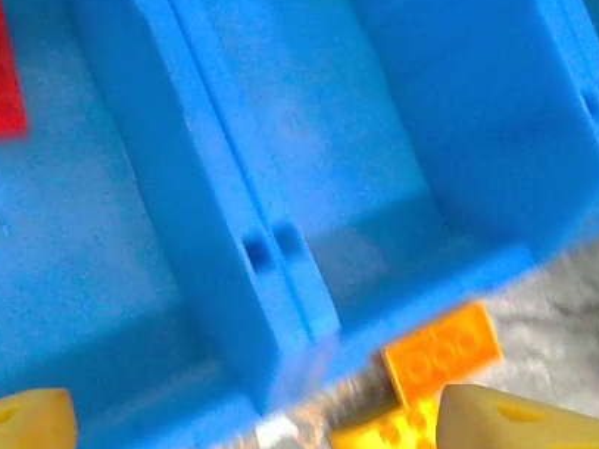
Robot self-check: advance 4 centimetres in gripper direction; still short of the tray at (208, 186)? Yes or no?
yes
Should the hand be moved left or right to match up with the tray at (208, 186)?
left
